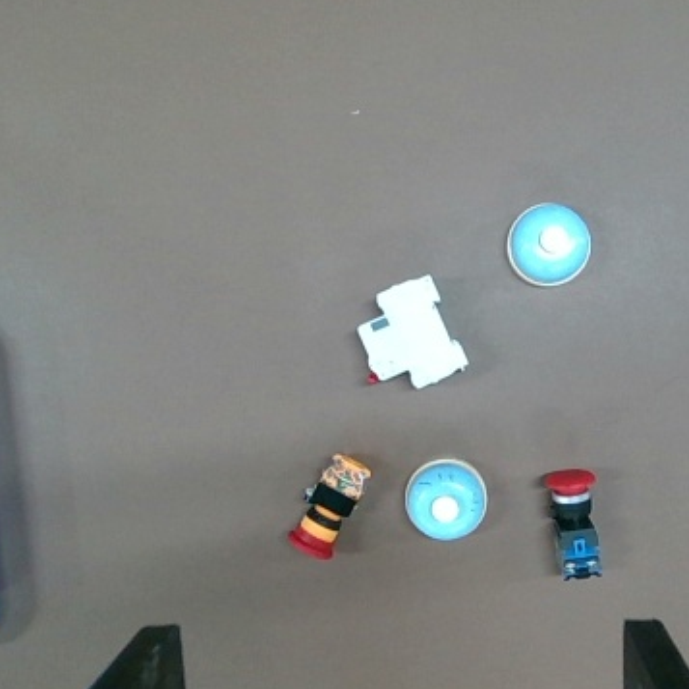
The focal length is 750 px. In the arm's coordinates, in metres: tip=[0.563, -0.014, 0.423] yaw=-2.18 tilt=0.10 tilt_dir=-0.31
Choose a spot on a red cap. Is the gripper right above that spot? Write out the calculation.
Red cap: pixel (560, 481)
Where the gripper would land: (450, 429)
Offset right in the picture ≈ 0.084 m
Offset up in the picture ≈ -0.038 m
Picture right, in the arm's axes = (cos(yaw), sin(yaw)) = (cos(-2.18), sin(-2.18)) = (-0.572, -0.820)
Picture up, in the arm's axes = (-sin(yaw), cos(yaw)) = (0.820, -0.572)
Move = offset right × picture right + offset up × picture up = 0.084 × (-0.572, -0.820) + (-0.038) × (0.820, -0.572) = (-0.079, -0.047) m
Target = tip + move = (0.563, -0.014) + (-0.079, -0.047) = (0.484, -0.061) m
Length of the move = √((-0.079)² + (-0.047)²) = 0.092 m
Lined up (within 0.02 m)? 0.092 ≥ 0.02, so no
